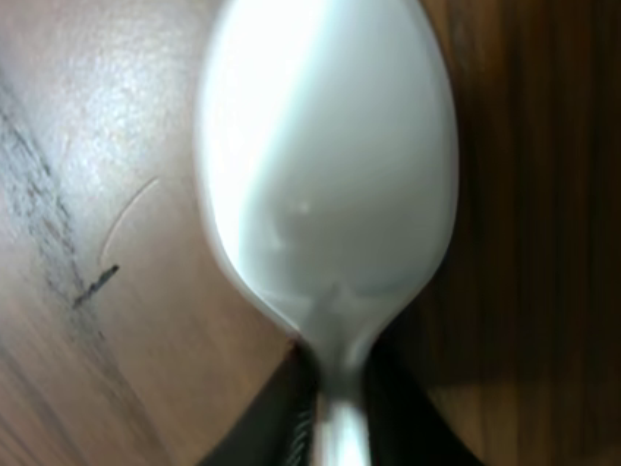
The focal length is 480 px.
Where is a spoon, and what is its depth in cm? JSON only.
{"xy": [327, 123], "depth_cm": 6.8}
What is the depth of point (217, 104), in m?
0.068
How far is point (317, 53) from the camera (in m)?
0.064
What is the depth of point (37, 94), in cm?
6.8
